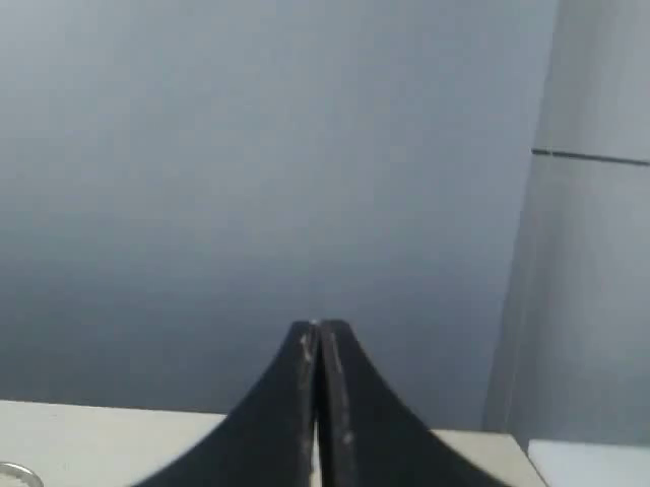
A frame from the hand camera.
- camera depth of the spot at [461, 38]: 86.2 cm.
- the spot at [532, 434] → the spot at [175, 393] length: 73.1 cm.
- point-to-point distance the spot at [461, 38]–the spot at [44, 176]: 74.3 cm.
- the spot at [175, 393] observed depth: 95.1 cm.
